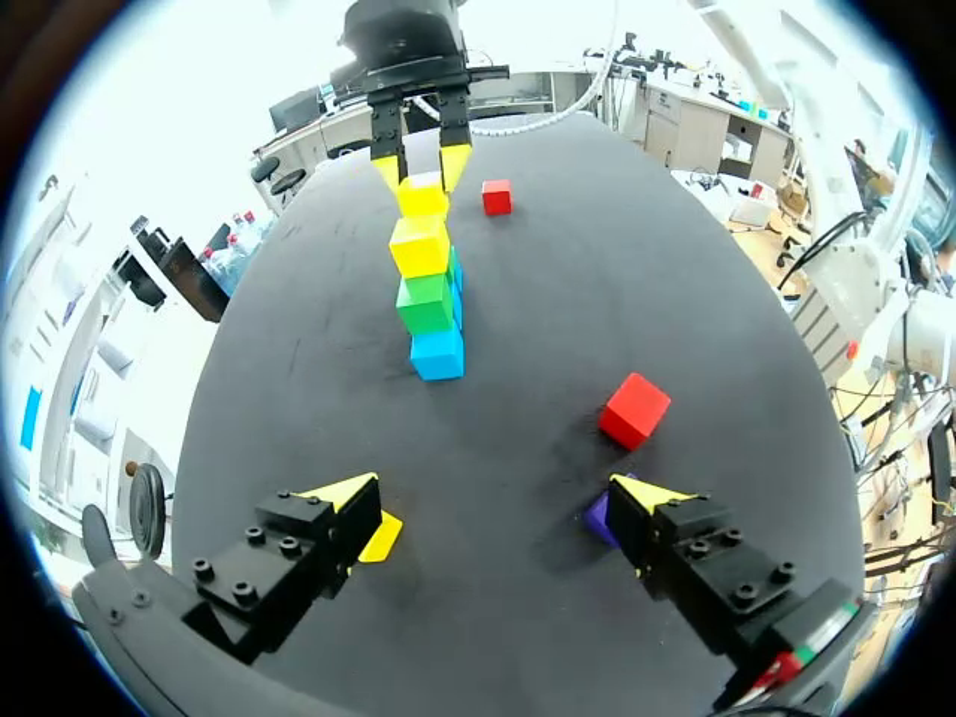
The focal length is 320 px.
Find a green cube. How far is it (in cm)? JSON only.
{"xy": [423, 302], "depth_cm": 18.4}
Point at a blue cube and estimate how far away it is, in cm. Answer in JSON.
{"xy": [436, 357], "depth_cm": 20.2}
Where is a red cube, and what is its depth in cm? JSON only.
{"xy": [635, 410], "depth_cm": 16.3}
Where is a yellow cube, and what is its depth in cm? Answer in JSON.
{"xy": [420, 245], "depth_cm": 17.4}
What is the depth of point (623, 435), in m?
0.17
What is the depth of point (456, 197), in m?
0.36
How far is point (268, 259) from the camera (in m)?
0.37
